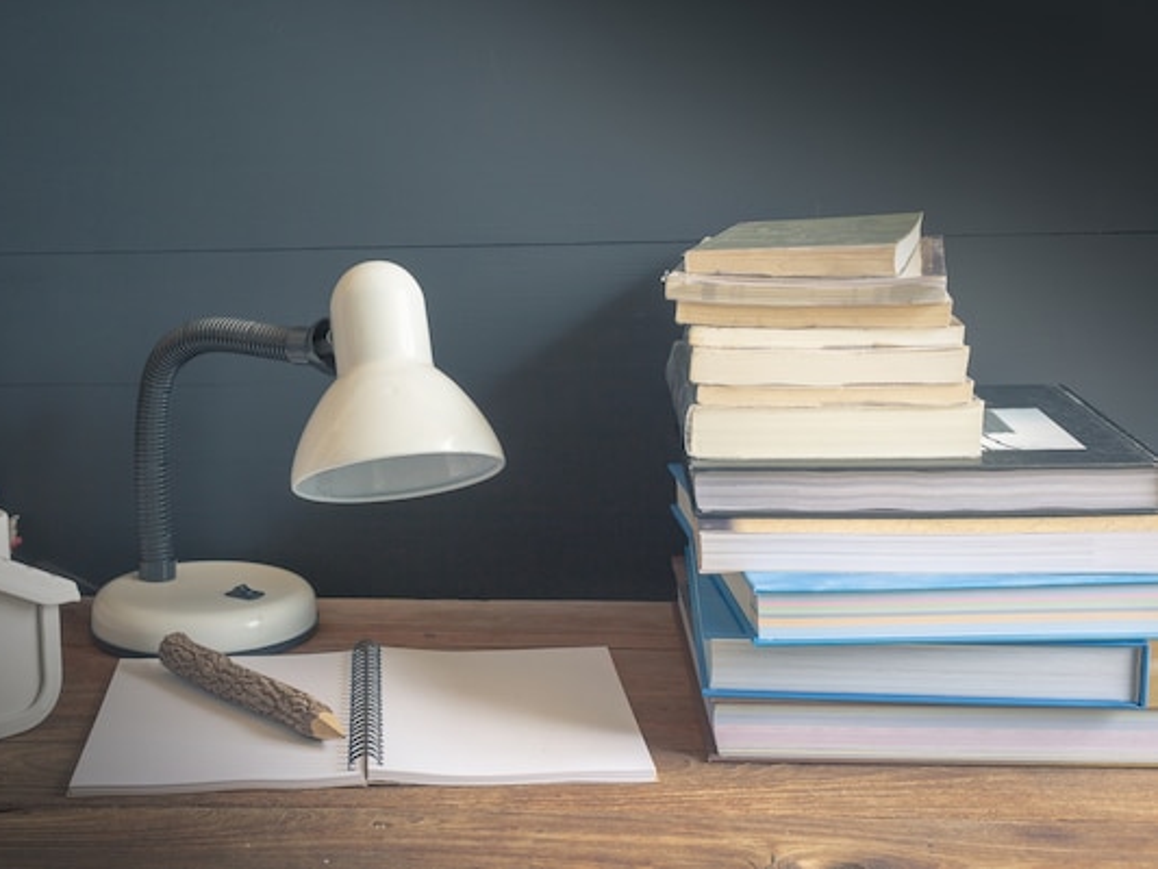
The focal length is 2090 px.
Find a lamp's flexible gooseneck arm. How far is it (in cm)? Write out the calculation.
Pixel: (161, 411)
Edge pixels: (140, 576), (255, 322)
Size in pixels = sqrt((255 - 140)^2 + (576 - 322)^2) = 279 px
Real size ≈ 19.2 cm
Distance from the camera = focal length * real size / size in pixels = 2090 * 19.2 / 279 = 143.8 cm
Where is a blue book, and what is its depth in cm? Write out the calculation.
Pixel: (904, 665)
Edge pixels: (691, 648), (1148, 687)
Size in pixels = sqrt((1148 - 691)^2 + (687 - 648)^2) = 459 px
Real size ≈ 27.2 cm
Distance from the camera = focal length * real size / size in pixels = 2090 * 27.2 / 459 = 123.9 cm
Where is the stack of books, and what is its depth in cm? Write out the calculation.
Pixel: (820, 344)
Edge pixels: (676, 320), (967, 363)
Size in pixels = sqrt((967 - 676)^2 + (363 - 320)^2) = 294 px
Real size ≈ 17.8 cm
Distance from the camera = focal length * real size / size in pixels = 2090 * 17.8 / 294 = 126.5 cm
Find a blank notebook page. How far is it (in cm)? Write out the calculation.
Pixel: (507, 718)
Edge pixels: (383, 711), (637, 724)
Size in pixels = sqrt((637 - 383)^2 + (724 - 711)^2) = 254 px
Real size ≈ 15.8 cm
Distance from the camera = focal length * real size / size in pixels = 2090 * 15.8 / 254 = 130.0 cm
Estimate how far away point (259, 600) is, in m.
1.431
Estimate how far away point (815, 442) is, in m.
1.263
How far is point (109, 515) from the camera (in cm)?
157.5
